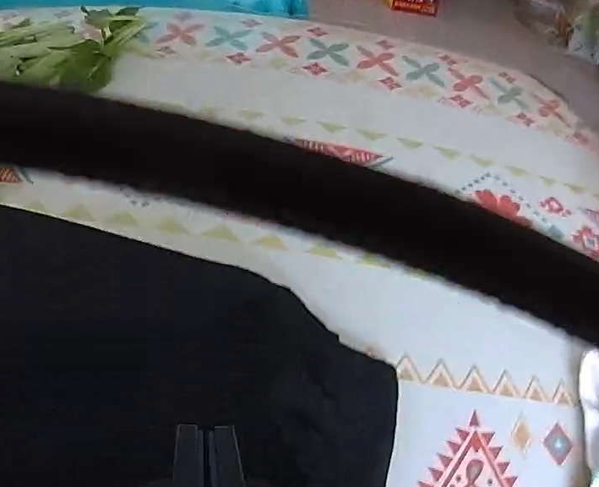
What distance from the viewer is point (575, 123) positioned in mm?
476

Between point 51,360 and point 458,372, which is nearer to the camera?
point 51,360

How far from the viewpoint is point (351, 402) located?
0.244 metres

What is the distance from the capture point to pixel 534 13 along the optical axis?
255.7 cm

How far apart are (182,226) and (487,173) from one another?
0.787 feet

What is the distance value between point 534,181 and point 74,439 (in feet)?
1.249

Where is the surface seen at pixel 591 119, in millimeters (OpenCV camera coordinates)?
(1324, -573, 2014)

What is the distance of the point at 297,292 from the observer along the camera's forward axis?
29.5cm

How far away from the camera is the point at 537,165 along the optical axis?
414mm

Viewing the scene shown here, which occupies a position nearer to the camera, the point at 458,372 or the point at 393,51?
the point at 458,372

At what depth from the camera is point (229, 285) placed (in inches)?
10.49

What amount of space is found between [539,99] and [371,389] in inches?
15.52

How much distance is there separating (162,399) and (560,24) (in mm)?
3092

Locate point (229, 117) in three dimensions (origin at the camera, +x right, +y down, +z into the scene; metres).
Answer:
(-0.051, -0.096, 0.387)

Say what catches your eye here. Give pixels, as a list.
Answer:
- black cable [202, 161]

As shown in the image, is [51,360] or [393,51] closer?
[51,360]

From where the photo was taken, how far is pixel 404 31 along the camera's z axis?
2146mm

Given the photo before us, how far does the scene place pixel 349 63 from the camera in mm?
464
